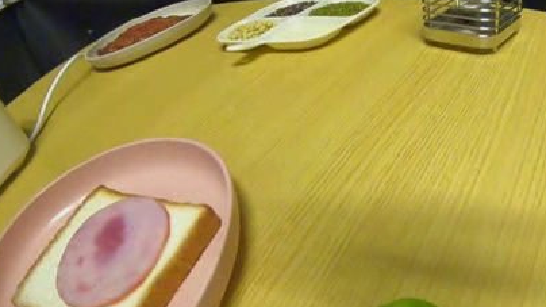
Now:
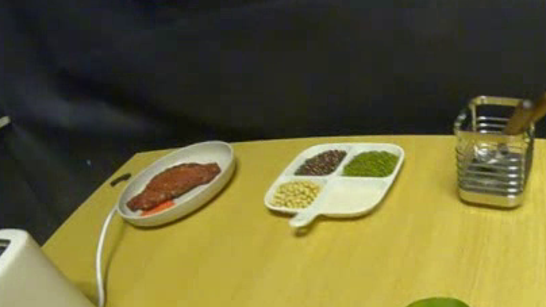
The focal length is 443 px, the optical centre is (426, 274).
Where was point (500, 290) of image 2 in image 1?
[435, 119]
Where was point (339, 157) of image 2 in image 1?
[310, 5]
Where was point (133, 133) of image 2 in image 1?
[132, 0]
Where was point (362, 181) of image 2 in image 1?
[321, 20]
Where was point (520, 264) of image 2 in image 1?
[473, 100]
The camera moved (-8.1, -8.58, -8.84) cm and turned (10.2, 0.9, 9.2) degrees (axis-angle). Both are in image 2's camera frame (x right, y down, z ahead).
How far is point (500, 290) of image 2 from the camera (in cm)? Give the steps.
In image 1: (435, 119)
Lens distortion: too large to triangulate
Estimated depth ≈ 40.0 cm
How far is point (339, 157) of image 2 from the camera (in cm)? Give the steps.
In image 1: (310, 5)
Lens distortion: too large to triangulate
Estimated depth ≈ 58.6 cm
